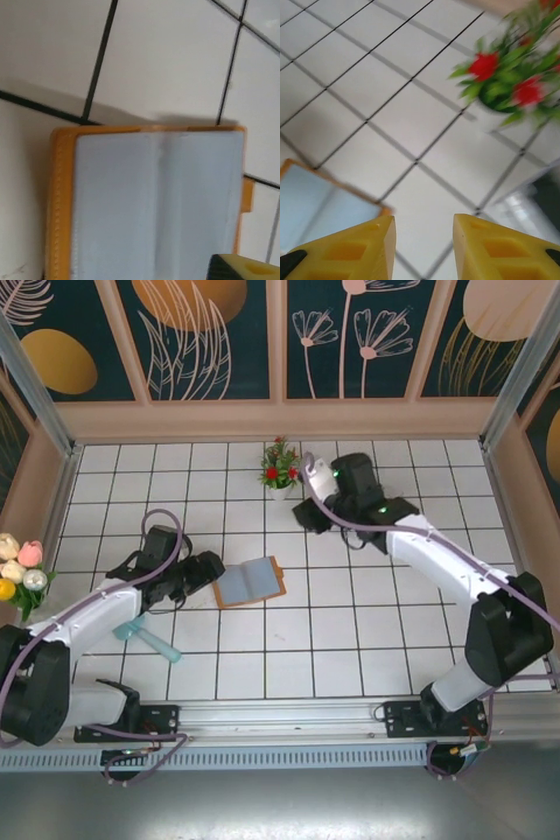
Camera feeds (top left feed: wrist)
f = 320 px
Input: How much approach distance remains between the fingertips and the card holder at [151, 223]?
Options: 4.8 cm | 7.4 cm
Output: 7.4 cm
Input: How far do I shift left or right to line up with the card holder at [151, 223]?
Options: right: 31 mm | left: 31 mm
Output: right: 31 mm
